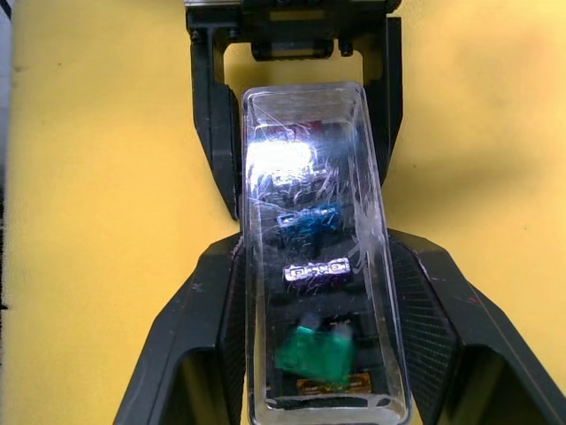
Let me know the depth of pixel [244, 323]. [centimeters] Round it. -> The z-distance from the camera to pixel [244, 323] is 8cm.
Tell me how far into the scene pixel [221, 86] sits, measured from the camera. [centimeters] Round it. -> Seen from the camera, pixel [221, 86] lies at a depth of 13cm.
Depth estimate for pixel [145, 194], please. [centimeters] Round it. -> Relative to the camera, pixel [145, 194] sits at a depth of 15cm.
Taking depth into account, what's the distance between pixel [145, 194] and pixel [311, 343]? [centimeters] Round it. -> The real-world distance between pixel [145, 194] and pixel [311, 343] is approximately 10cm.
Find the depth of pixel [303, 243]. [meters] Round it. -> Pixel [303, 243] sits 0.09m from the camera.
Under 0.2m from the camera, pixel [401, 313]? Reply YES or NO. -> YES.
